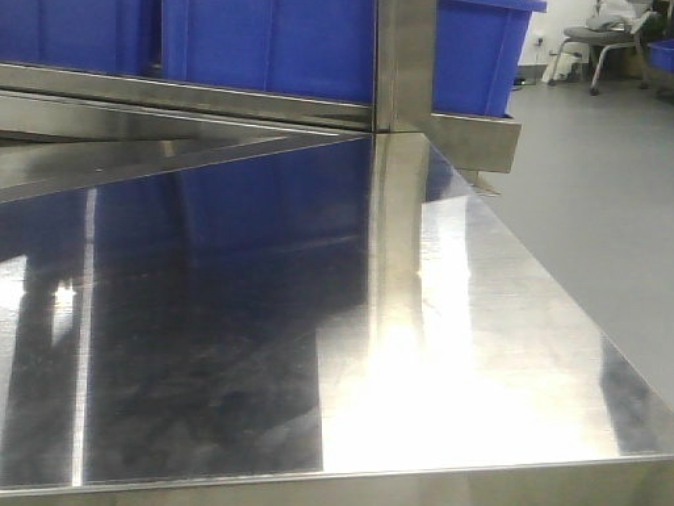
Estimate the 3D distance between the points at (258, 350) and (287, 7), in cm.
56.9
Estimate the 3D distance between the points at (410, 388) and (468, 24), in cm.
63.6
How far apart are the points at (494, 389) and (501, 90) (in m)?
0.63
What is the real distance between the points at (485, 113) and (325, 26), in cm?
23.6
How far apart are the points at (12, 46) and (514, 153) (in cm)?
68.3
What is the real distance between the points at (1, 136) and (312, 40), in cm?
41.2
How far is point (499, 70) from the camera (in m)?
0.83
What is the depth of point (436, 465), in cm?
26.5
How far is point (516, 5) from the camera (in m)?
0.79
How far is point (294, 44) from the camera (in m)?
0.80
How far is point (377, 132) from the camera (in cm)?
78.3
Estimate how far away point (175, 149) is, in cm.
76.6
